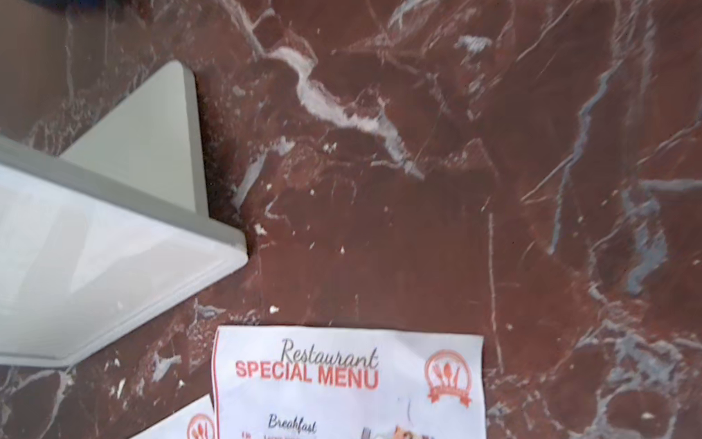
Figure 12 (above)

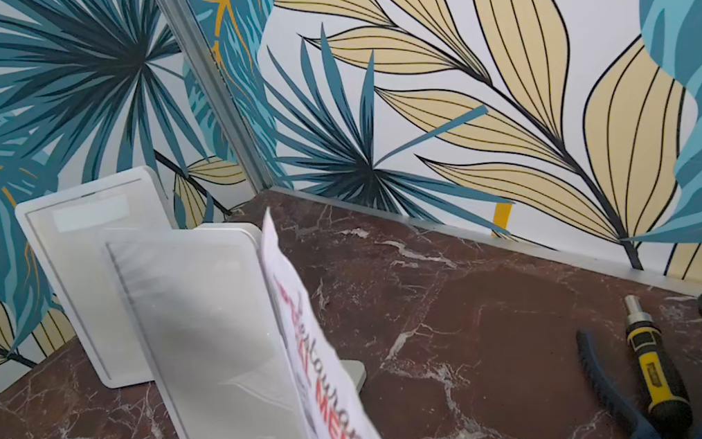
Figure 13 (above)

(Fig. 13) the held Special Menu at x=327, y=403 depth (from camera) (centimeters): 10.6
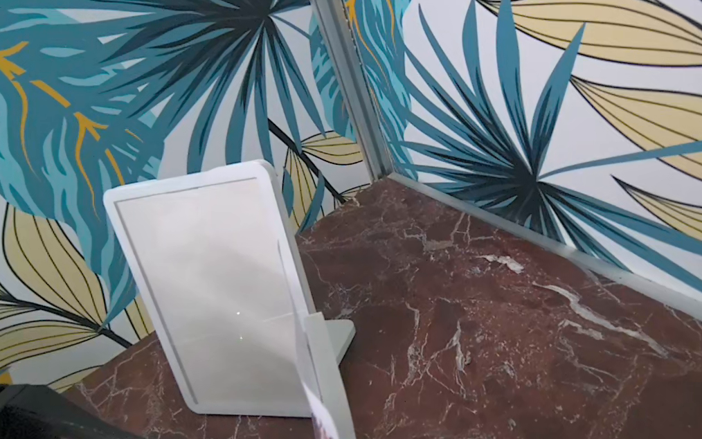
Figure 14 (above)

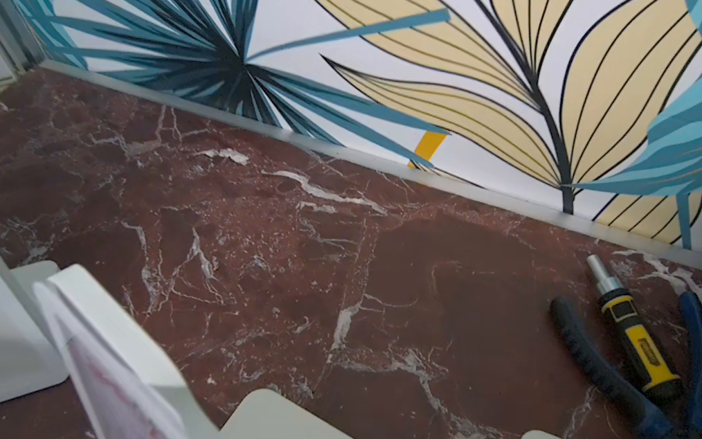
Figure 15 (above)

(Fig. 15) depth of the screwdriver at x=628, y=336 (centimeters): 33.2
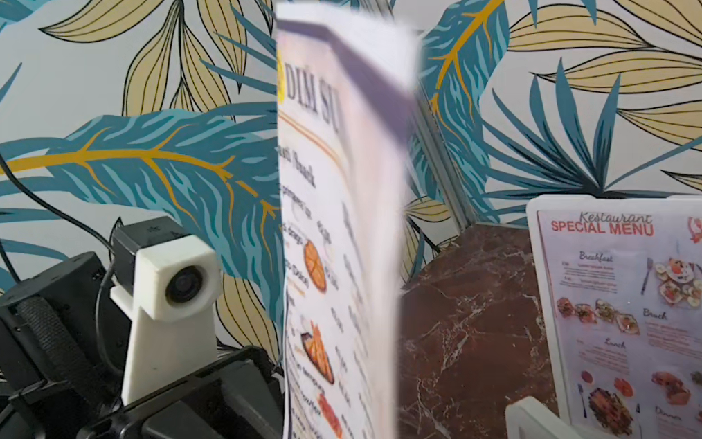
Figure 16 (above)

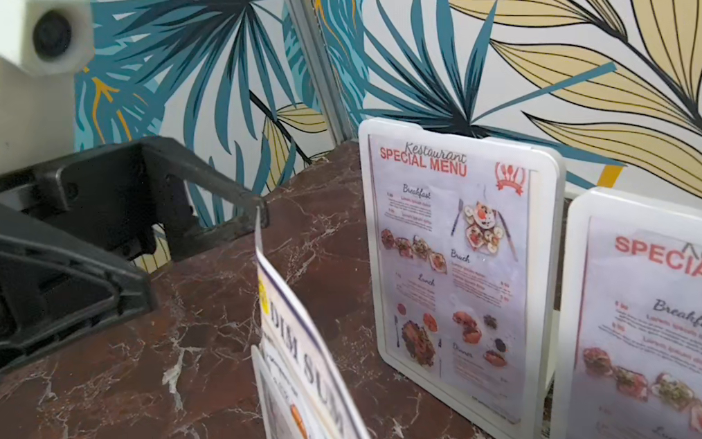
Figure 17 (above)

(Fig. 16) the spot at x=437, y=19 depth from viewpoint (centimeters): 76.6
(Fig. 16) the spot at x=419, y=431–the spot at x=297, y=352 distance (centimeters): 45.5
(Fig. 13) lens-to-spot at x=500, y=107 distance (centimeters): 47.9
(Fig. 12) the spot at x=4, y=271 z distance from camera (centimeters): 21.2
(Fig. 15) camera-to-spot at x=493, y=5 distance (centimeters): 35.7
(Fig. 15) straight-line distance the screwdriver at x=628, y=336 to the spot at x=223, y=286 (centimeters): 32.2
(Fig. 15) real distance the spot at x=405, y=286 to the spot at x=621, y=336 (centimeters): 17.1
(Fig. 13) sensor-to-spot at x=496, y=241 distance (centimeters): 56.0
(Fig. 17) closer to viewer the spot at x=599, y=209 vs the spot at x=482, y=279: spot at x=599, y=209
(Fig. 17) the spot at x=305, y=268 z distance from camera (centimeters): 61.6
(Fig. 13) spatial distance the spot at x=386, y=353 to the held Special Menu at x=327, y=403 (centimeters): 37.3
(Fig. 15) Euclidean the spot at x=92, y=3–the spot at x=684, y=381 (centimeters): 65.2
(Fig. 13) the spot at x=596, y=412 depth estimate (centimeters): 34.3
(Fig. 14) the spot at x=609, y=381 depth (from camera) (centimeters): 35.2
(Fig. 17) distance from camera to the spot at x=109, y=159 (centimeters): 24.9
